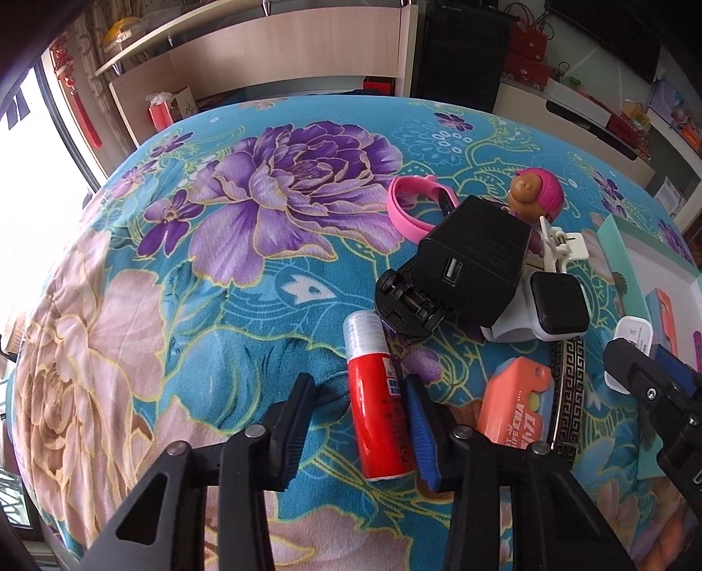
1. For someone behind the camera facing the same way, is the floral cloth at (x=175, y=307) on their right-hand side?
no
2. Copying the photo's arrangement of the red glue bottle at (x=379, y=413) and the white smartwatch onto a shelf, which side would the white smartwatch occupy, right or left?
right
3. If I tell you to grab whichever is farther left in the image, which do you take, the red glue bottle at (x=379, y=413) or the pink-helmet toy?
the red glue bottle
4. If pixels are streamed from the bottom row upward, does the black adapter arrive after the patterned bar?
yes
